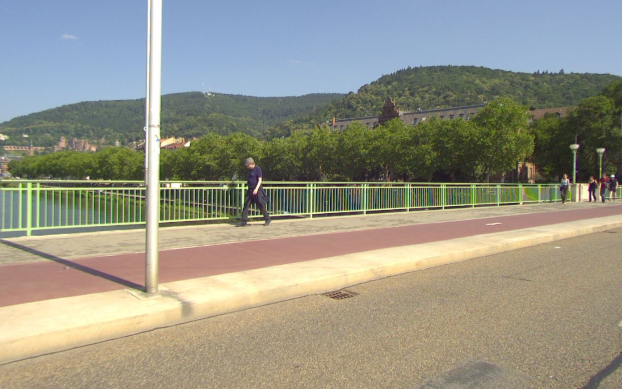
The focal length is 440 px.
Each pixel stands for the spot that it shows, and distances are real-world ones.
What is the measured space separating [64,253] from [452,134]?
78627 mm

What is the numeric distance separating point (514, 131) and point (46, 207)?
74.1m

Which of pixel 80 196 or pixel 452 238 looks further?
pixel 452 238

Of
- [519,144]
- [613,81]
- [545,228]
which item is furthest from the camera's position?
[613,81]

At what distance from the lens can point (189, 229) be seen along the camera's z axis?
967cm

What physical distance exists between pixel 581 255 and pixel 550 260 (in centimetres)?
111

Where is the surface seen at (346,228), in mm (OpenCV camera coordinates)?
(853, 781, 10935)

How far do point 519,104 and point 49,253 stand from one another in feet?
254

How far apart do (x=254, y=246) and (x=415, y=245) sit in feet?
10.3

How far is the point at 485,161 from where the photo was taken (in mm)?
79658

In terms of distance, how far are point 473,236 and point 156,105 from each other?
8.06 m

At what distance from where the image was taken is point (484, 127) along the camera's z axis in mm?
73061

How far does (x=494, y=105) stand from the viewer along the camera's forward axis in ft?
248

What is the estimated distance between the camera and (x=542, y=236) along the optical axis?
11251mm

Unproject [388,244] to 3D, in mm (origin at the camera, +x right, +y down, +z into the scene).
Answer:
(1491, 923, 8752)

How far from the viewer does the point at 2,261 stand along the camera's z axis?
5.93 meters

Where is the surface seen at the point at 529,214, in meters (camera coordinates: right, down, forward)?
(7.90, 0.69, 16.76)

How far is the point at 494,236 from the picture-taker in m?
10.6

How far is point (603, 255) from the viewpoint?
939 cm

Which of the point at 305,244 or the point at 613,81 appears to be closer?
the point at 305,244

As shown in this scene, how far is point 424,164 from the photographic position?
259ft

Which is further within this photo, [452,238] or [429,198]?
[429,198]

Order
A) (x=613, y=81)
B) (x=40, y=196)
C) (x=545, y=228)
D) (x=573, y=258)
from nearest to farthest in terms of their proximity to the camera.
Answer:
1. (x=40, y=196)
2. (x=573, y=258)
3. (x=545, y=228)
4. (x=613, y=81)
